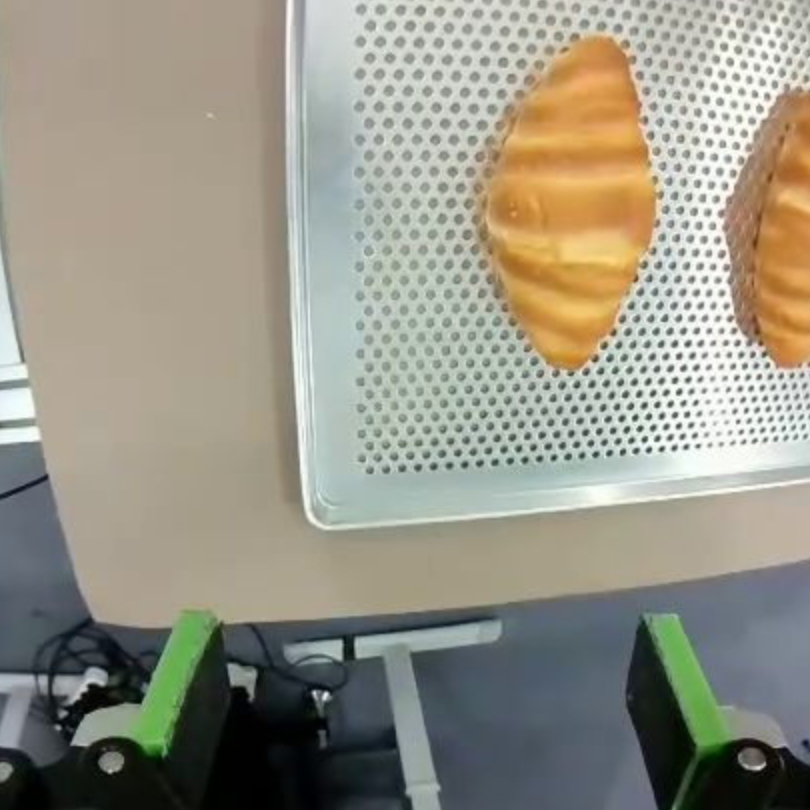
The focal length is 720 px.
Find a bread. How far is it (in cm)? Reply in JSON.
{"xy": [573, 189], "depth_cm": 27.0}
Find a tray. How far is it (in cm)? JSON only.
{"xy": [435, 419], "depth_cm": 35.8}
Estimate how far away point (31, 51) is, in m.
0.243
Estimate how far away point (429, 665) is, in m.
1.712
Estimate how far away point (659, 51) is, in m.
0.290
